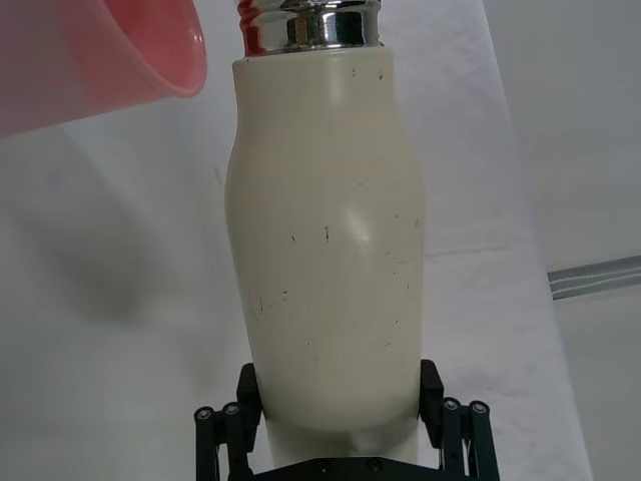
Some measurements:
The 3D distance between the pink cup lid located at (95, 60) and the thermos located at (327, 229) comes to 3.1 in.
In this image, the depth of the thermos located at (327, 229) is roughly 4.3 in.
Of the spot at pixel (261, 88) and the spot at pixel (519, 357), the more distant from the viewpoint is the spot at pixel (519, 357).
